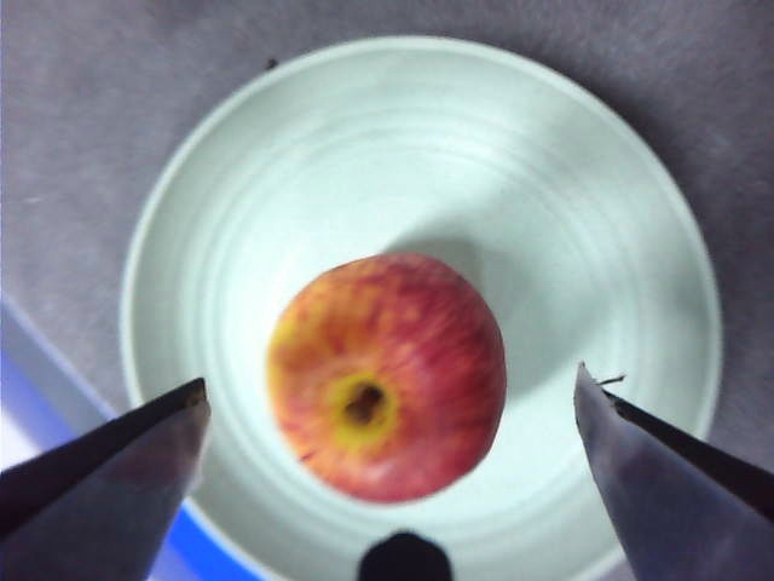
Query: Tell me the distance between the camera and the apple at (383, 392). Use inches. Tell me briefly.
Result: Close to 5.4 inches.
